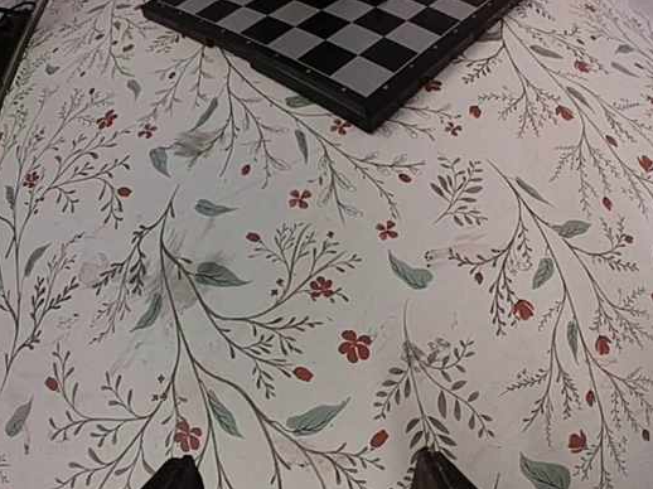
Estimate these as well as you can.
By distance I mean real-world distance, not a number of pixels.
The spot at (x=318, y=267) and the spot at (x=9, y=6) are 25.2 inches apart.
Taking the spot at (x=211, y=231) as the reference, the spot at (x=9, y=6) is farther away by 8.2 inches.
The distance of the spot at (x=116, y=419) from the spot at (x=211, y=231) is about 4.7 inches.
The spot at (x=318, y=267) sits 9.1 inches from the camera.
